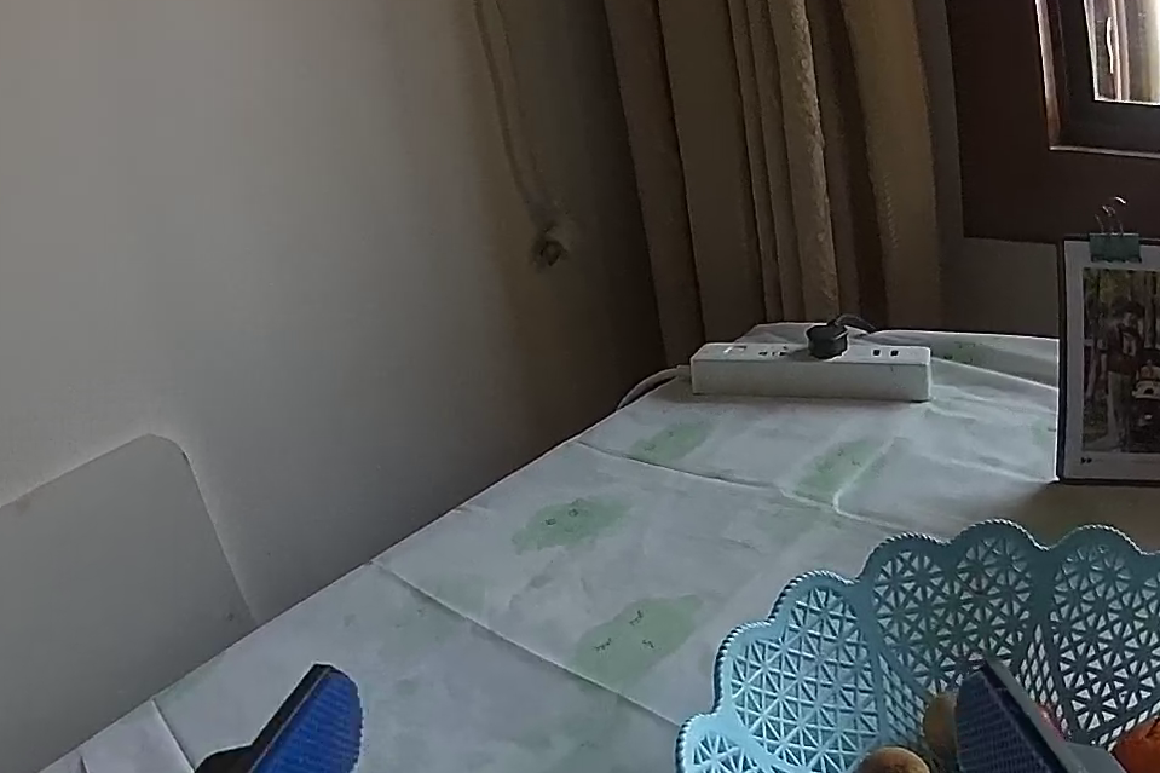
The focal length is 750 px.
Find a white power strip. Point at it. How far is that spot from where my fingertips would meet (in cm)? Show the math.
Where the fingertips would meet: at (650, 661), depth ≈ 13.1 cm
White power strip: at (898, 374), depth ≈ 52.4 cm
Forward = object depth - fingertip depth = 52.4 - 13.1 = 39.3 cm
Right of the fingertips ≈ 18.1 cm
Down from the fingertips ≈ -10.2 cm
Straight-line distance = √(forward² + right² + down²) = √(39.3² + 18.1² + (-10.2)²) = 44.5 cm
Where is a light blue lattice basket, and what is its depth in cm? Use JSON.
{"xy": [1119, 635], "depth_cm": 23.7}
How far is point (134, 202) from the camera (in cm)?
48.7
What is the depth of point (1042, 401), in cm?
48.8
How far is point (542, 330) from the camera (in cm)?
85.6
